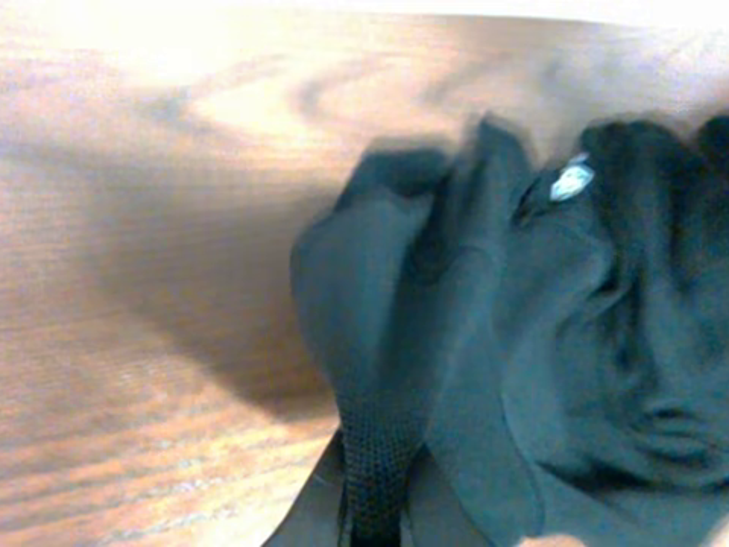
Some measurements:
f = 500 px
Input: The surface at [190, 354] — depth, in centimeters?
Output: Roughly 25.2 cm from the viewpoint.
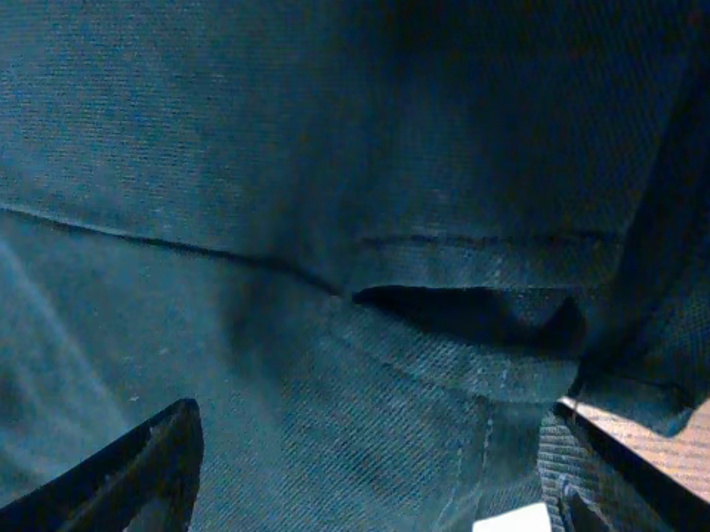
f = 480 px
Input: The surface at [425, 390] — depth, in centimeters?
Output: Roughly 10.8 cm from the viewpoint.
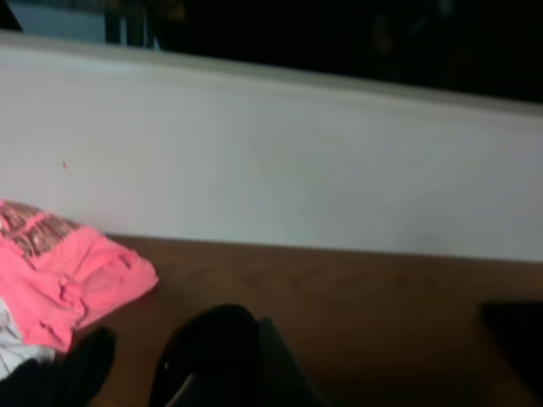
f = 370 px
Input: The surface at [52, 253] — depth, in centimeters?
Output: Roughly 64.3 cm from the viewpoint.
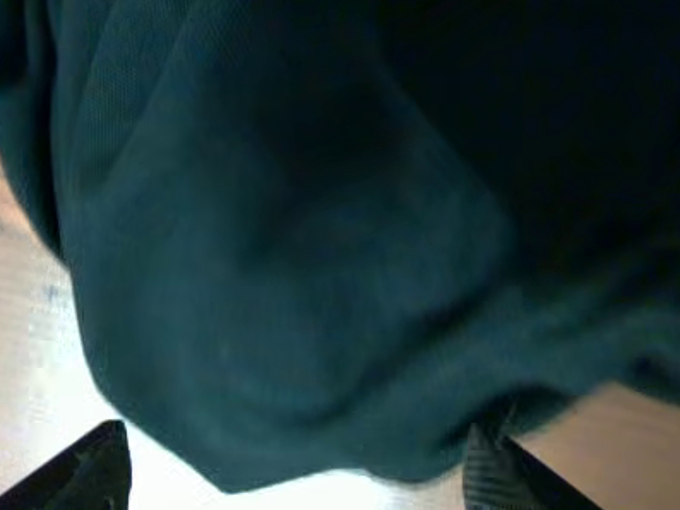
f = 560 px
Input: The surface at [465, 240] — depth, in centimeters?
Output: Roughly 13.4 cm from the viewpoint.
